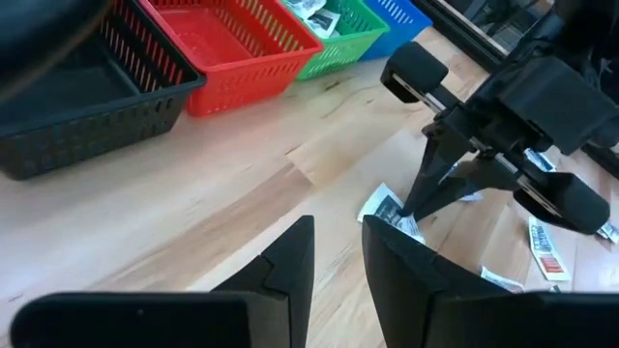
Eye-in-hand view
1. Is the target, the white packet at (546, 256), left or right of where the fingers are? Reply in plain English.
I'd say right.
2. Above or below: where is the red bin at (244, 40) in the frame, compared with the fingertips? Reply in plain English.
In the frame, the red bin at (244, 40) is above the fingertips.
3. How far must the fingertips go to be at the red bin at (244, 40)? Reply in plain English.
25.0 cm in a straight line.
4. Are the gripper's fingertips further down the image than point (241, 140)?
Yes.
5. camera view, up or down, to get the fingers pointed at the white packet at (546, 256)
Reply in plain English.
The answer is down.
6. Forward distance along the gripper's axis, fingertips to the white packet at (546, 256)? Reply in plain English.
Approx. 16.0 cm.
